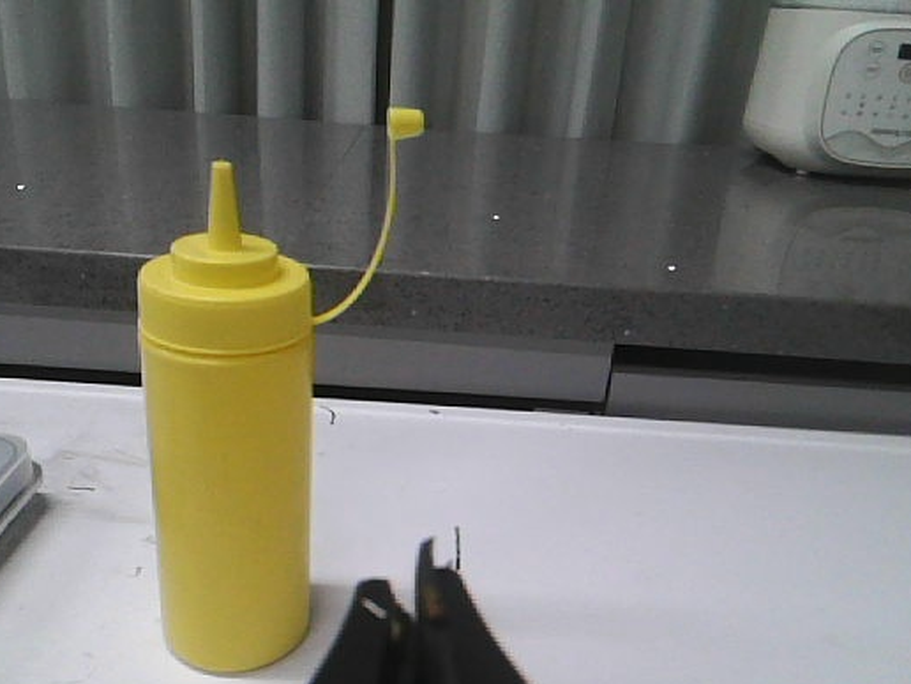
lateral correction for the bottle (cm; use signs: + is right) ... -6.1
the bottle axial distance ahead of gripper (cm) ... 18.6
